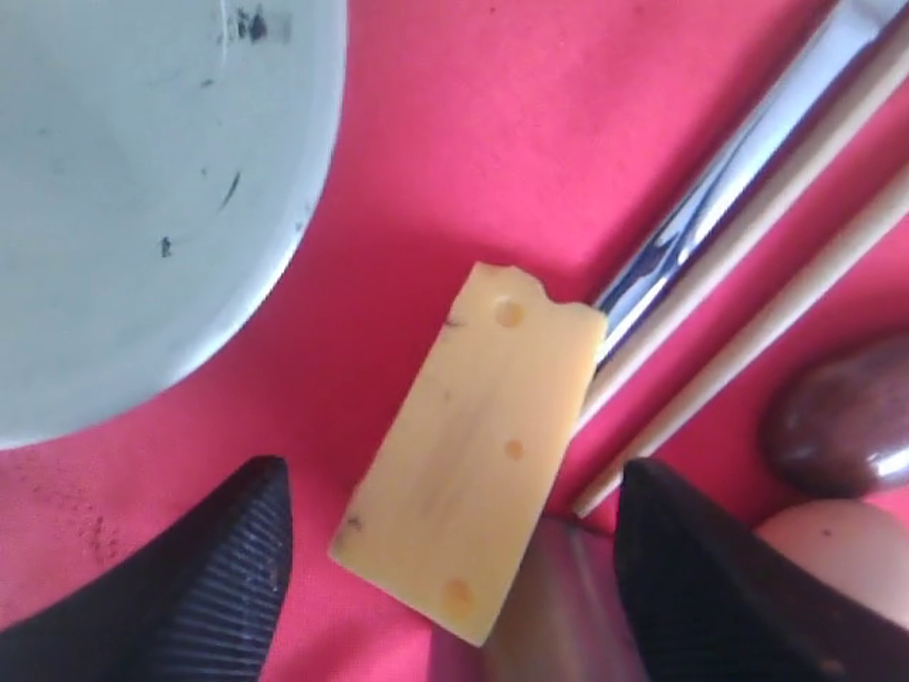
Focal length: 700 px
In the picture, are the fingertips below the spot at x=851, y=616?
no
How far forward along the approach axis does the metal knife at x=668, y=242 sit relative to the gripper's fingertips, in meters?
about 0.046 m
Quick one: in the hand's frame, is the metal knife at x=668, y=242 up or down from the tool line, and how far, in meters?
0.035 m up
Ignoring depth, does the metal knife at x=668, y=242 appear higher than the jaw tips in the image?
yes
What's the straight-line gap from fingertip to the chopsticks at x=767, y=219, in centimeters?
about 9.0 cm
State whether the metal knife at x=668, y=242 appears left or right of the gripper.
right
